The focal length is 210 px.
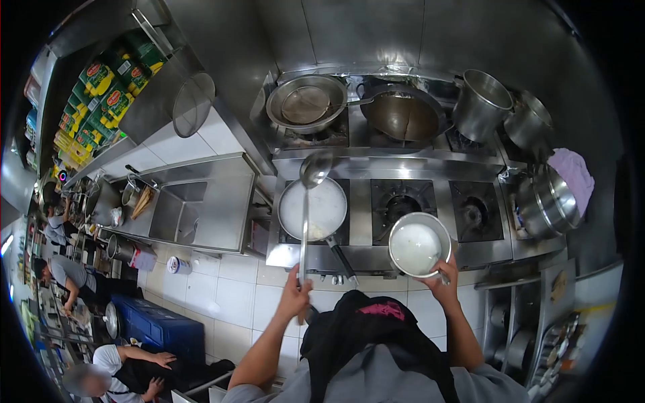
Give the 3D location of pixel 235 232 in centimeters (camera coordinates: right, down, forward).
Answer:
(-34.6, 11.0, 85.4)

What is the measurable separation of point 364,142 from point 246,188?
59.5 cm

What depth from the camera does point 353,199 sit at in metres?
0.893

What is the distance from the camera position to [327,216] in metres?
0.791

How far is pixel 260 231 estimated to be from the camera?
4.589 ft

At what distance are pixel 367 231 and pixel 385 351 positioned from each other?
1.846 ft

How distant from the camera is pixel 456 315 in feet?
1.203

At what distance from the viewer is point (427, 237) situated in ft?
1.723

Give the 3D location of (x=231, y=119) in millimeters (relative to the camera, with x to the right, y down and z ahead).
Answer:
(-304, -318, 661)

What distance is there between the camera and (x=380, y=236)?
0.810 m

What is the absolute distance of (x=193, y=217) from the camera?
126.4 centimetres

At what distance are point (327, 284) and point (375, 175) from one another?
2.344ft

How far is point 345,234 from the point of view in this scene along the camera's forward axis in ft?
2.699

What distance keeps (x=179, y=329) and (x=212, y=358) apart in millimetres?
405

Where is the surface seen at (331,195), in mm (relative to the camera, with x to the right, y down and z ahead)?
(67, -46, 820)

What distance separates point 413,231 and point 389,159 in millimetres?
555

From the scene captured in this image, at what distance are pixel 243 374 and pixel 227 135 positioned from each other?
1047mm

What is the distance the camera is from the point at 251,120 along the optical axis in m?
0.726
